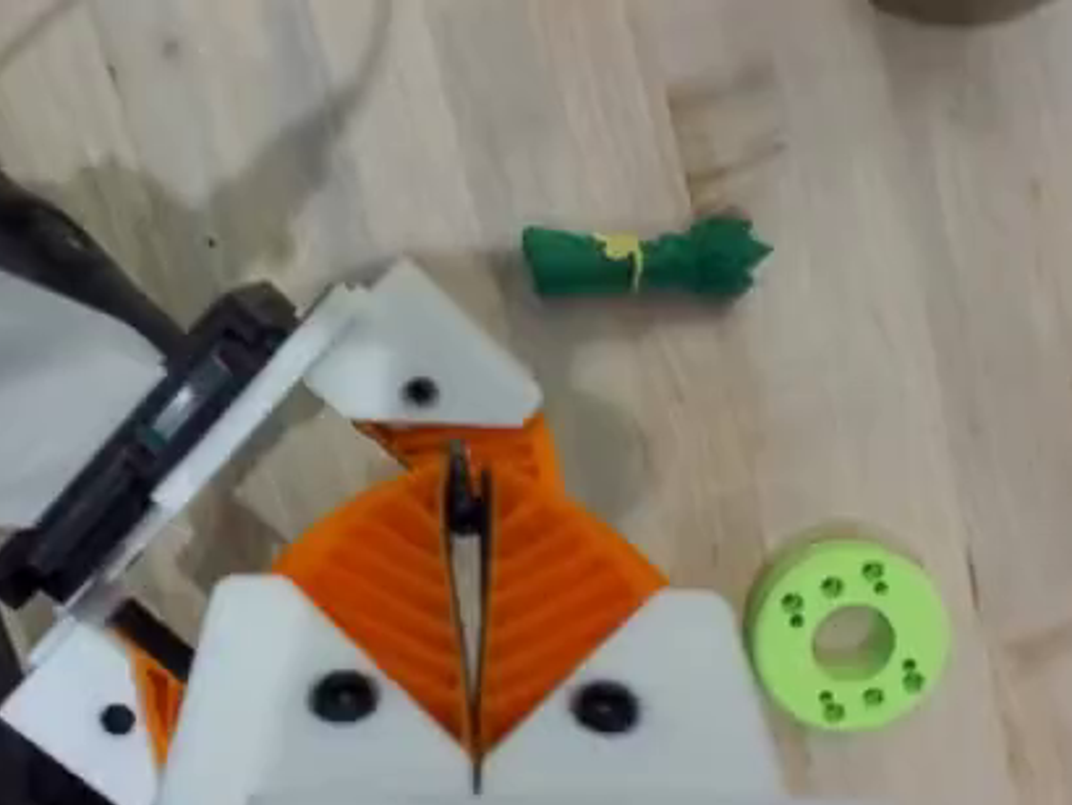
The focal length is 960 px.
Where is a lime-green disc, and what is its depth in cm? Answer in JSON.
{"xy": [848, 628], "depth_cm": 45.2}
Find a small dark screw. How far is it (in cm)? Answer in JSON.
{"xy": [343, 693], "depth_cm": 14.4}
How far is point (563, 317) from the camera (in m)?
0.428
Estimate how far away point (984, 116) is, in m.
0.415
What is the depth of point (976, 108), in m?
0.414
